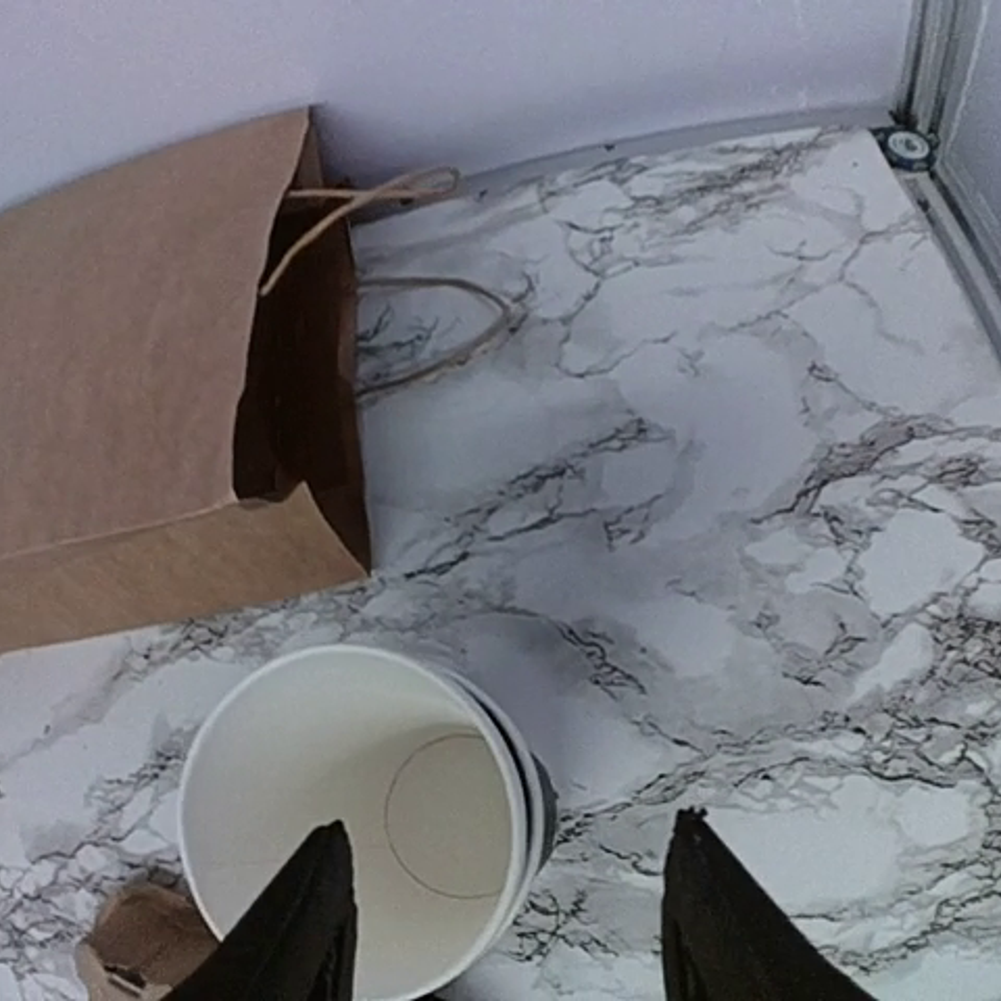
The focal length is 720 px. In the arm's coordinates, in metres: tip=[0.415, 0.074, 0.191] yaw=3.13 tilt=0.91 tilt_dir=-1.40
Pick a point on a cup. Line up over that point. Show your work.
Cup: pixel (365, 739)
Where the gripper would land: (615, 826)
Error right in the picture: about -0.072 m
Error up in the picture: about 0.030 m
Picture right, in the arm's axes = (cos(yaw), sin(yaw)) = (cos(3.13), sin(3.13)) = (-1.000, 0.012)
Picture up, in the arm's axes = (-sin(yaw), cos(yaw)) = (-0.012, -1.000)
Move = error right * picture right + error up * picture up = -0.072 * (-1.000, 0.012) + 0.030 * (-0.012, -1.000) = (0.072, -0.031) m
Goal = tip + move = (0.415, 0.074) + (0.072, -0.031) = (0.487, 0.043) m
Length of the move = sqrt(0.072^2 + (-0.031)^2) = 0.078 m
Lined up before moving (within 0.02 m)? 0.078 >= 0.02, so no
